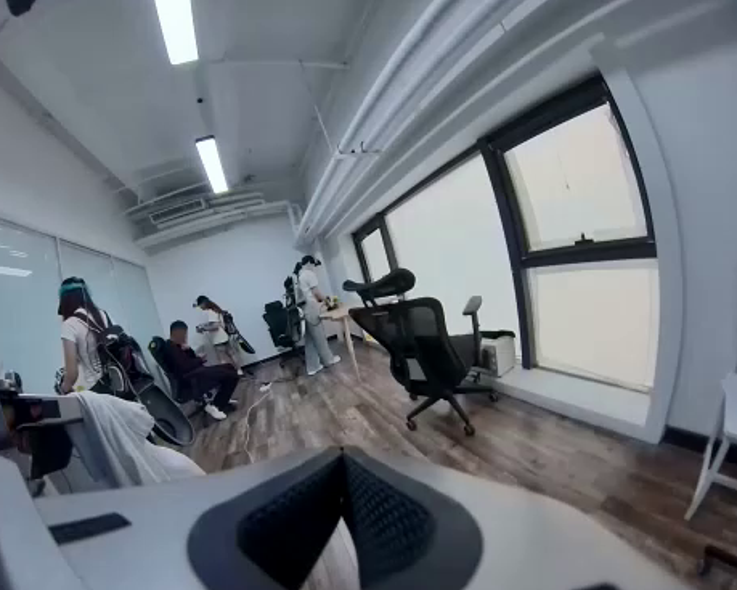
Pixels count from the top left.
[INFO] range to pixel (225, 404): 2.2 m
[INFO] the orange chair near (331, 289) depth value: No orange chair visible
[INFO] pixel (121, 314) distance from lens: 2.1 m
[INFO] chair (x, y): (426, 343)
